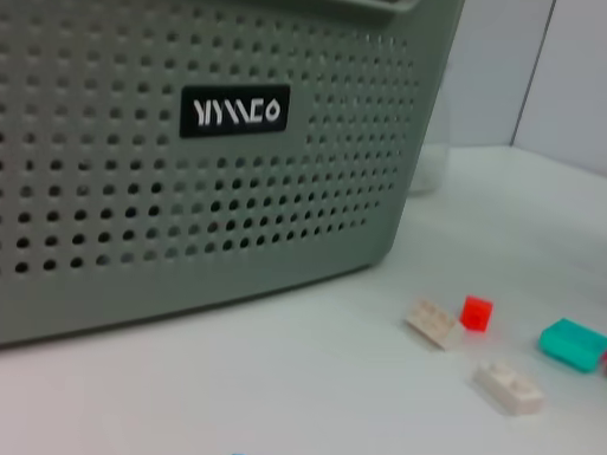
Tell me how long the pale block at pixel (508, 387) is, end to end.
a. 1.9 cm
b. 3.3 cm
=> b
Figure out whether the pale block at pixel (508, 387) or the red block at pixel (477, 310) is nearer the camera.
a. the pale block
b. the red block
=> a
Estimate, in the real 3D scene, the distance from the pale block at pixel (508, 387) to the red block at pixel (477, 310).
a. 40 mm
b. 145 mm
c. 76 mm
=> c
